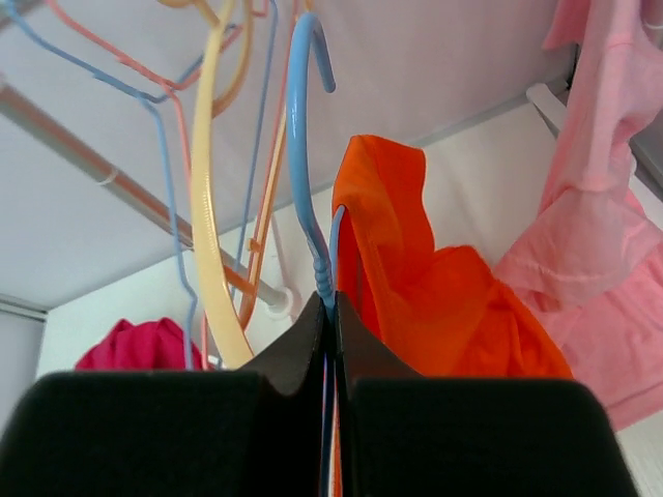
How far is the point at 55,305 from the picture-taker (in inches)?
36.91

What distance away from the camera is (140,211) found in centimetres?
38.8

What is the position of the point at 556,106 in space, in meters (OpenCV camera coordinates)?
(0.350, -0.222, 0.623)

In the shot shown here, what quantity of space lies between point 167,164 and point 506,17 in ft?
1.751

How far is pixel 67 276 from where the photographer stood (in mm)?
851

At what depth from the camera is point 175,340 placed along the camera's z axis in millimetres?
602

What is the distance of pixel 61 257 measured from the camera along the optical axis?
79.1 cm

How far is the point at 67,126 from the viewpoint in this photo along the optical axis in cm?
54.6

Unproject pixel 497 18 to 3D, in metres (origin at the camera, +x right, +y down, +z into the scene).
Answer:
(0.223, -0.312, 0.541)

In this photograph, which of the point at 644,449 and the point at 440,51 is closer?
the point at 644,449

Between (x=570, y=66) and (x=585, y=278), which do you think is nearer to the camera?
(x=585, y=278)

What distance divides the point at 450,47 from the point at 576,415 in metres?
0.628

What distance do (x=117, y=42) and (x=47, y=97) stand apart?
12.7cm

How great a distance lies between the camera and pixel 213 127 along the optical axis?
602 millimetres

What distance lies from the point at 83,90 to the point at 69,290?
1.834 feet

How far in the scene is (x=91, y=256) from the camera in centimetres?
80.7

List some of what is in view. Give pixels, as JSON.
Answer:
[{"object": "blue plastic hanger", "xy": [303, 155]}]

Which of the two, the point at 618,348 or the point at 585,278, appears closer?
the point at 585,278
